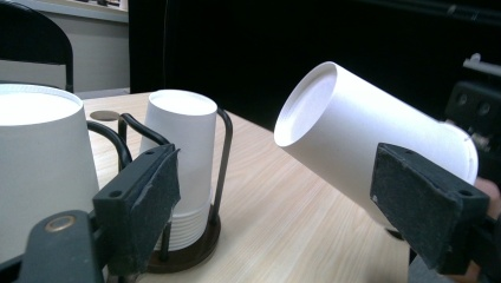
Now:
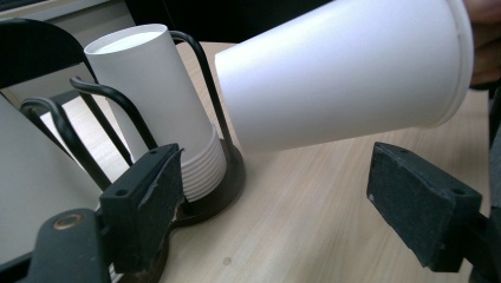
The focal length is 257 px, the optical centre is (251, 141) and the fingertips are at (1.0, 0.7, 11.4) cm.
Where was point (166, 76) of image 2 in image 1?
[202, 143]
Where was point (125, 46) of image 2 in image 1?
[187, 112]
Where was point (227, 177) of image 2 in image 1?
[205, 235]
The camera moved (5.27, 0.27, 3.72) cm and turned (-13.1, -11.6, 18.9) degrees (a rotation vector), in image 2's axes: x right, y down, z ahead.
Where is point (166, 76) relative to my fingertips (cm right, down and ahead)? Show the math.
Match in image 1: (202, 143)
Lens distortion: small
Corrected for the turn = (202, 143) rotated by (13.1, 11.6, -18.9) degrees = (247, 92)
Shift in x = 247 - 166 = 81 px
Pixels from centre = 247 - 251 = -4 px
Depth = (focal length · move right - pixels from centre · move ahead) / shift = (257 · 5.27 - (-4) · 3.72) / 81 = (1354.39 - (-14.88)) / 81 = 1369.27 / 81 = 16.9 cm
Right of the camera = (x - centre x) · depth / focal length = (166 - 251) · 16.9 / 257 = -5.6 cm
Down from the camera = (y - centre y) · depth / focal length = (76 - 141) · 16.9 / 257 = -4.3 cm
Offset = (right, down, depth) - fingertips = (-5.6, -4.3, 16.9) - (1.0, 0.7, 11.4) = (-6.6, -5.0, 5.5) cm
Between the fingers? no
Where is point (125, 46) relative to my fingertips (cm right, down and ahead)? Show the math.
Match in image 1: (187, 112)
Lens distortion: small
Corrected for the turn = (187, 112) rotated by (13.1, 11.6, -18.9) degrees = (222, 67)
Shift in x = 222 - 125 = 97 px
Pixels from centre = 222 - 251 = -29 px
Depth = (focal length · move right - pixels from centre · move ahead) / shift = (257 · 5.27 - (-29) · 3.72) / 97 = (1354.39 - (-107.88)) / 97 = 1462.27 / 97 = 15.1 cm
Right of the camera = (x - centre x) · depth / focal length = (125 - 251) · 15.1 / 257 = -7.4 cm
Down from the camera = (y - centre y) · depth / focal length = (46 - 141) · 15.1 / 257 = -5.6 cm
Offset = (right, down, depth) - fingertips = (-7.4, -5.6, 15.1) - (1.0, 0.7, 11.4) = (-8.4, -6.3, 3.7) cm
Between the fingers? no
